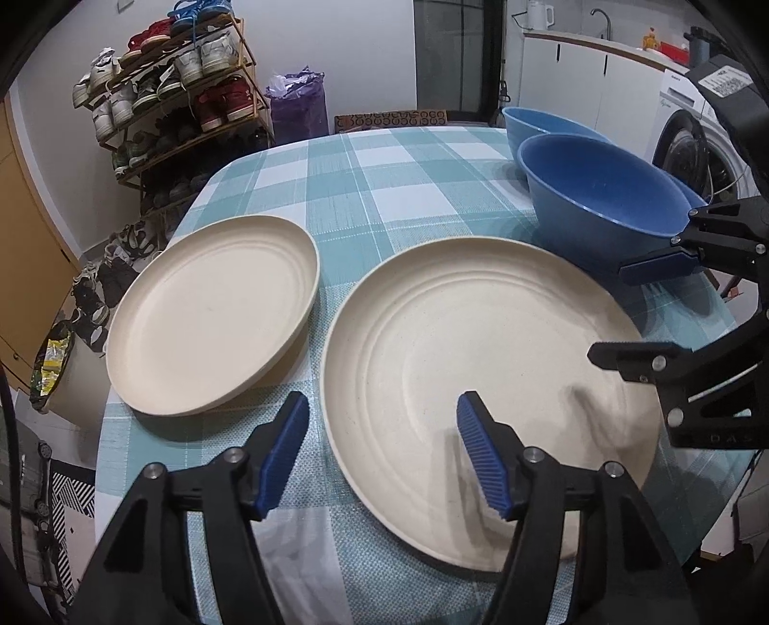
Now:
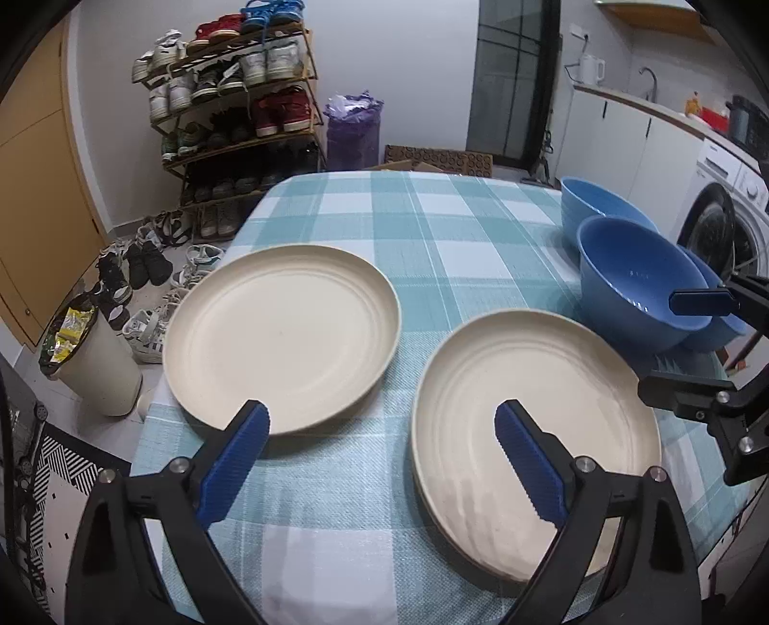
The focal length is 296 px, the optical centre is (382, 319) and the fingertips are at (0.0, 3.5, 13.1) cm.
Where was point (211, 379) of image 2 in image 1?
[151, 370]
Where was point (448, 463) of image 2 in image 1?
[379, 422]
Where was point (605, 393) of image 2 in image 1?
[579, 323]
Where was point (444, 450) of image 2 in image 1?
[373, 407]
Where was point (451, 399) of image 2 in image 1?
[380, 348]
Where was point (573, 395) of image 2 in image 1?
[537, 328]
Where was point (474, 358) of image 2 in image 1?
[406, 298]
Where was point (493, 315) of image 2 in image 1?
[422, 246]
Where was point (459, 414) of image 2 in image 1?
[391, 363]
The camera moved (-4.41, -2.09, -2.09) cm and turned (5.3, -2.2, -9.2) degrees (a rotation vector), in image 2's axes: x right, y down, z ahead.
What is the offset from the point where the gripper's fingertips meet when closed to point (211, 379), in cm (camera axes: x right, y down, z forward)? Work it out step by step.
In image 1: (151, 370)
Lens distortion: too large to triangulate
Estimated depth: about 19.8 cm
Right of the camera: about -13.2 cm
Down from the camera: about 4.7 cm
Offset = (right, down, depth) - fingertips = (-13.2, 4.7, 19.8) - (0.0, 3.5, 13.1) = (-13.2, 1.2, 6.7) cm
Between the fingers? no
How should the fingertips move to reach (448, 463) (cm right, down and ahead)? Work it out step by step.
In image 1: (379, 422)
Lens distortion: too large to triangulate
Estimated depth: about 15.6 cm
Right of the camera: about 3.9 cm
Down from the camera: about 8.5 cm
Offset = (right, down, depth) - fingertips = (3.9, 8.5, 15.6) - (0.0, 3.5, 13.1) = (3.9, 5.0, 2.5) cm
Between the fingers? no
